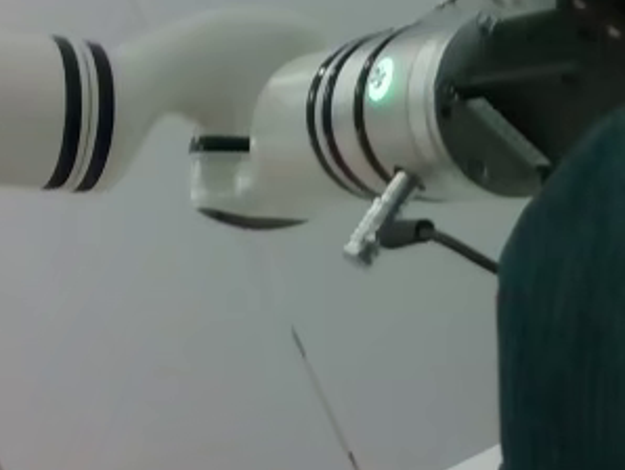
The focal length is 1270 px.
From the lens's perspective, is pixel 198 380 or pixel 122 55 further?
pixel 198 380

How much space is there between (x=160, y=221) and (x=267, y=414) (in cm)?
23.5

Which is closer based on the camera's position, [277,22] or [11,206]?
[277,22]

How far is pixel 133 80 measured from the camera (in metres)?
0.470

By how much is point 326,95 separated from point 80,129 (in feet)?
0.320

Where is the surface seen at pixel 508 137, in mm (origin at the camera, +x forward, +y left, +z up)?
(362, -56, 28)

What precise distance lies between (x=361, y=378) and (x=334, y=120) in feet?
3.198

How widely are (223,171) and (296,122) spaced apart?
0.060m

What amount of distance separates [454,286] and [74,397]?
417 mm

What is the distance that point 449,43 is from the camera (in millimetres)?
364

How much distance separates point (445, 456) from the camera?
137.9 cm

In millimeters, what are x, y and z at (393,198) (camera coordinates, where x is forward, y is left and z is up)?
(390, -25, 11)

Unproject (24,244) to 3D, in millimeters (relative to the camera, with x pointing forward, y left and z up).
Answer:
(1359, 297, -10)

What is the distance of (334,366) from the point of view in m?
1.367

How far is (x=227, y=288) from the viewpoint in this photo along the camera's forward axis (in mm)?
1359

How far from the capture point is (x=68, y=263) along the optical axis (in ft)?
4.461

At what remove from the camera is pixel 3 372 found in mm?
1374

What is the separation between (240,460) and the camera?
138.3cm

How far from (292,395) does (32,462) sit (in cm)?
28.0

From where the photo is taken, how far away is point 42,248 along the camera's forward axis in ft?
4.458
